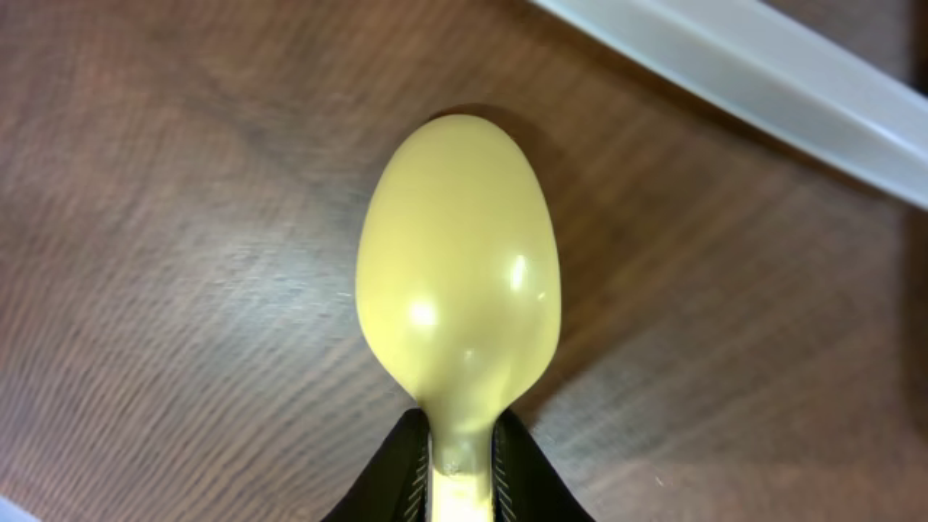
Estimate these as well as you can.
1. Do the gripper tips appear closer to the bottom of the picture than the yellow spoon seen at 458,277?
yes
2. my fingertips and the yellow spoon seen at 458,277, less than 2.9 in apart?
yes
